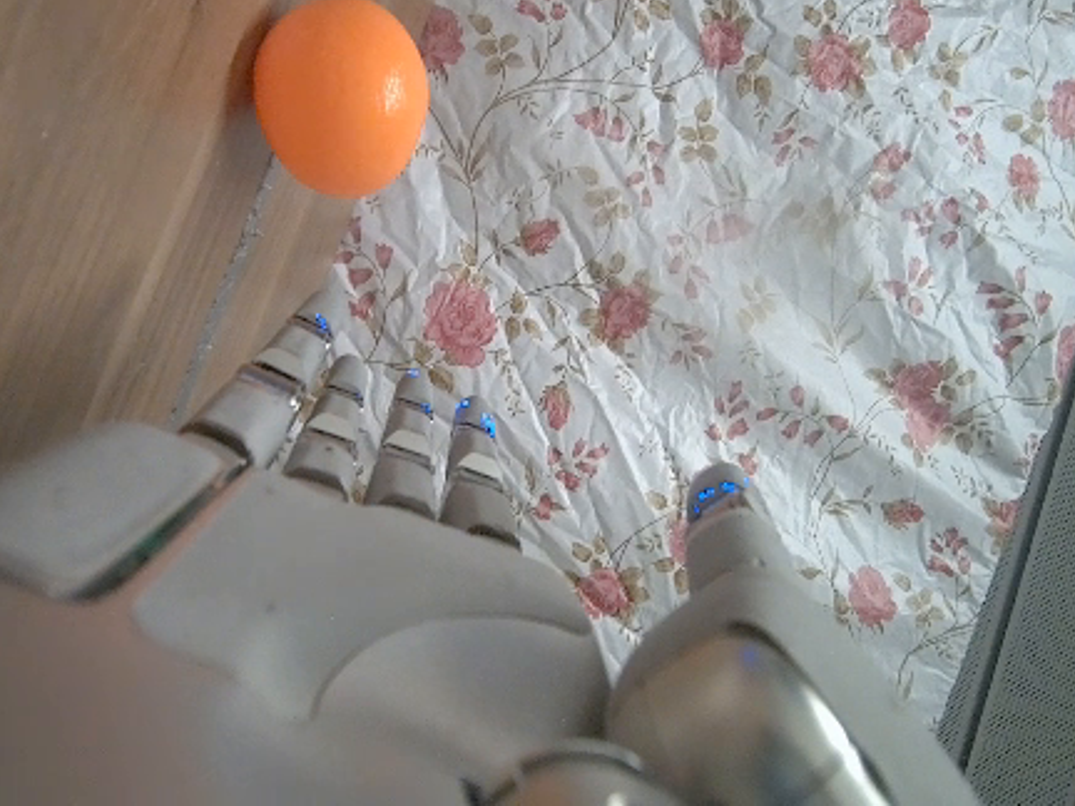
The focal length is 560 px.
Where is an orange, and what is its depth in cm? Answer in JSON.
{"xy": [344, 90], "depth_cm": 21.8}
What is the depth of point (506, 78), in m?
0.563
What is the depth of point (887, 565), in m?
0.629
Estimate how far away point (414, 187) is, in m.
0.562
